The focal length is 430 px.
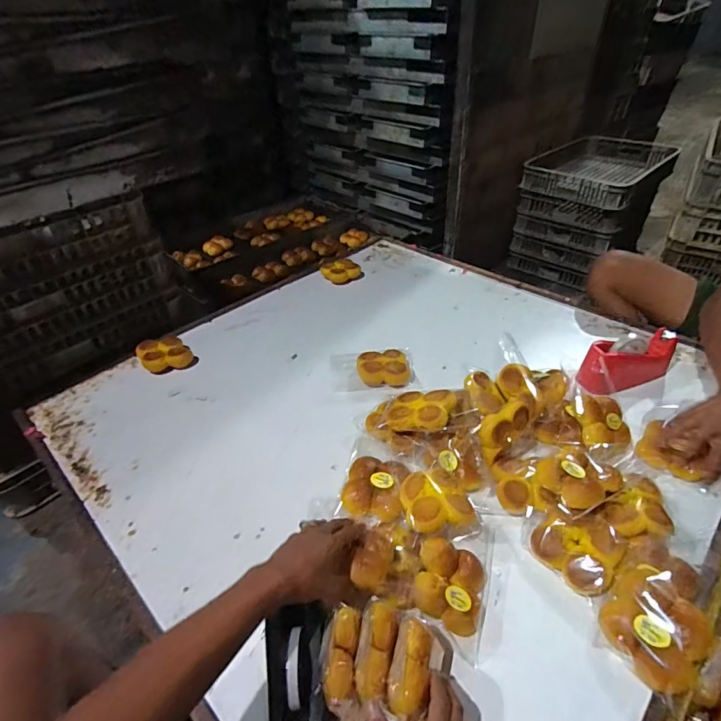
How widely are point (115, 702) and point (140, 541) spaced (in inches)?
16.57

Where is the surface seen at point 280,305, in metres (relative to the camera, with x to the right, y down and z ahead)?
(-0.229, -0.159, 1.251)

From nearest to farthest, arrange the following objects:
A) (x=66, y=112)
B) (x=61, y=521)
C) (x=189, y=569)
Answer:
(x=189, y=569)
(x=66, y=112)
(x=61, y=521)

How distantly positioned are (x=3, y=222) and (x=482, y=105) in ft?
4.390

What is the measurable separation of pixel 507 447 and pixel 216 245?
5.094 ft

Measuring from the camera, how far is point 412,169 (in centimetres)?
167.2

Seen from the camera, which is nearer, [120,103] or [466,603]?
[466,603]

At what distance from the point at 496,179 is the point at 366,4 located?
0.728 metres

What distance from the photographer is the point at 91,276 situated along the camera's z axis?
987 mm

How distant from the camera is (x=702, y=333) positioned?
86.3cm

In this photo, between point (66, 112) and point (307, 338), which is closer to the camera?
point (66, 112)

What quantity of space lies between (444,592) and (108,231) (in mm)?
1001

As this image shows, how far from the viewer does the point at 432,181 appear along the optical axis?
1.651 metres

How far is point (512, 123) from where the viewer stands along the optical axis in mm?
1502

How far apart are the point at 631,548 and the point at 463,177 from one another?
129.4 centimetres

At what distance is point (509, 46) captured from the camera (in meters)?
1.329

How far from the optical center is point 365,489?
732 mm

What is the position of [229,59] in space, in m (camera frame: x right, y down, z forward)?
(-0.541, -1.250, 1.830)

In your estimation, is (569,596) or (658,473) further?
(658,473)

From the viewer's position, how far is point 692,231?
1413mm

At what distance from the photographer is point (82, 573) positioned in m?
0.953

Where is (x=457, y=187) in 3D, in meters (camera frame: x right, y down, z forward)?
(0.342, -0.606, 1.510)

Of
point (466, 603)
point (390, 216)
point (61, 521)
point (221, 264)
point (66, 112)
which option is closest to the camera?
point (466, 603)
